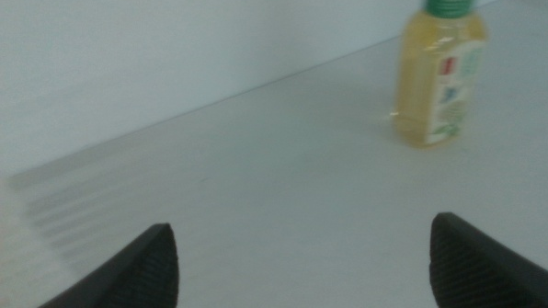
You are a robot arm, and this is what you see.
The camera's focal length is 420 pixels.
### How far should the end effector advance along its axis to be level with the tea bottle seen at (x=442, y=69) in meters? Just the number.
0.256

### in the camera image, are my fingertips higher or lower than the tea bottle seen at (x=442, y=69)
lower

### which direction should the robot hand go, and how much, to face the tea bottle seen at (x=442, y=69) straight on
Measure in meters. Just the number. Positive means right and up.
[0.123, 0.003]

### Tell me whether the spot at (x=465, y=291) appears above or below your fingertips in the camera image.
below

